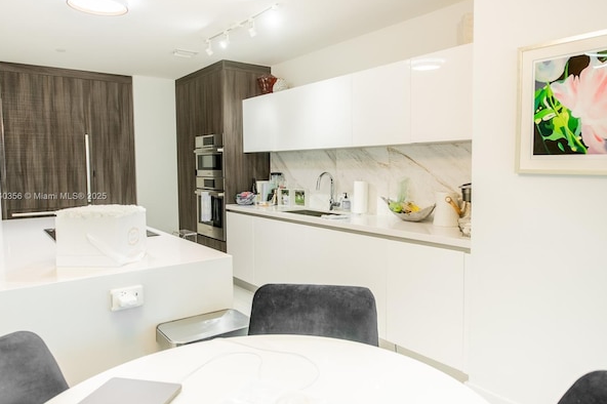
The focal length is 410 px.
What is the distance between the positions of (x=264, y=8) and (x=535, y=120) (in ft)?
6.69

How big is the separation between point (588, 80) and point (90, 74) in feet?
16.7

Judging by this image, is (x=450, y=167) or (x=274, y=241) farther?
(x=274, y=241)

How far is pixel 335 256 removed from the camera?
10.6ft

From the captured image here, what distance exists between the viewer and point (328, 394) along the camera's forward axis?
106 centimetres

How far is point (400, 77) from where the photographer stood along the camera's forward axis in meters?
2.90

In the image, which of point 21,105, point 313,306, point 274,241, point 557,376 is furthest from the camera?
point 21,105

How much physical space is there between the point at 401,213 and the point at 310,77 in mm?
1900

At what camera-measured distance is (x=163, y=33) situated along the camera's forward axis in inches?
140

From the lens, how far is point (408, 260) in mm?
2657

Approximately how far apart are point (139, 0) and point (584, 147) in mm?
2839

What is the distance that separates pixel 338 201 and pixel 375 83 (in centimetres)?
124

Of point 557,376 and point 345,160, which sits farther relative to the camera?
point 345,160

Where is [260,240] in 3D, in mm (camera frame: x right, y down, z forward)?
(-417, 376, 4044)

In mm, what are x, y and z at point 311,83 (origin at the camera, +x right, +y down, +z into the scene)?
(77, -1177, 4079)

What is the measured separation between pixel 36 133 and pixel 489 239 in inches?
191

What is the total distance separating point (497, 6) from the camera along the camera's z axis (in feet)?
6.89

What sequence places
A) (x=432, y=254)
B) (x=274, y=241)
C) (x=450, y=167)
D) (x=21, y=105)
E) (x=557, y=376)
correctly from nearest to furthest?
(x=557, y=376) → (x=432, y=254) → (x=450, y=167) → (x=274, y=241) → (x=21, y=105)

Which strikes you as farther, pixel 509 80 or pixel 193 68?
pixel 193 68

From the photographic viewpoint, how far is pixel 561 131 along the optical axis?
188cm

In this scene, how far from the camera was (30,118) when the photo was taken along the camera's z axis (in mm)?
4653

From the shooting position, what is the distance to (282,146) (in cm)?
411

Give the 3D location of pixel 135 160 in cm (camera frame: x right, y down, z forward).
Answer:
(-217, -54, 532)
